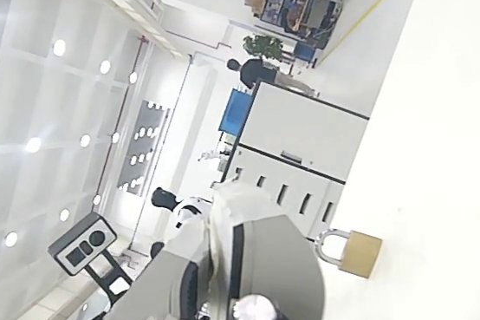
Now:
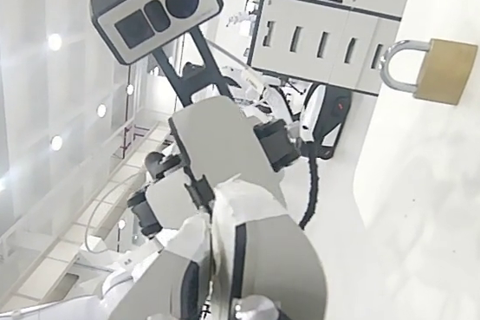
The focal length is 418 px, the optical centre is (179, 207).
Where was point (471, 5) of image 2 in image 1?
[382, 209]
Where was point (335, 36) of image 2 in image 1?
[293, 190]
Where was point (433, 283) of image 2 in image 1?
out of view
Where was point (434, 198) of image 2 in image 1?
out of view
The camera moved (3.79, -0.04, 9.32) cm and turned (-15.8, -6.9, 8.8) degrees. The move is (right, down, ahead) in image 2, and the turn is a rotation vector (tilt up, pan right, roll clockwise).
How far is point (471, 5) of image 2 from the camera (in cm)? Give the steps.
Match in image 1: (382, 209)
Lens distortion: too large to triangulate
Depth ≈ 31.1 cm
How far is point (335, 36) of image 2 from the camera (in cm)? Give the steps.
Match in image 1: (293, 190)
Lens distortion: small
Without the rotation = (293, 190) rotated by (15.8, 6.9, -8.8) degrees = (344, 43)
Parallax in x = 344 − 335 = 9 px, too small to triangulate
Depth ≈ 168.9 cm
